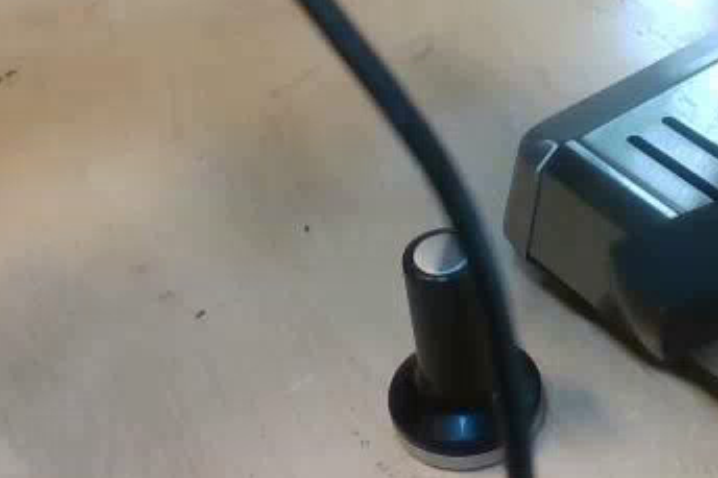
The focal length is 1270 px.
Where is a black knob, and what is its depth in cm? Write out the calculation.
Location: (439, 397)
Endpoints: (420, 236), (451, 468)
Span in the image = √((451 - 420)² + (468 - 236)²) = 234 px
True span ≈ 7.5 cm
Distance from the camera = focal length × true span / span in the image = 1270 × 7.5 / 234 = 40.7 cm
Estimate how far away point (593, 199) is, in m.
0.412
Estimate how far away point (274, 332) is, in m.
0.452
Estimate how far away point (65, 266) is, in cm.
48.5
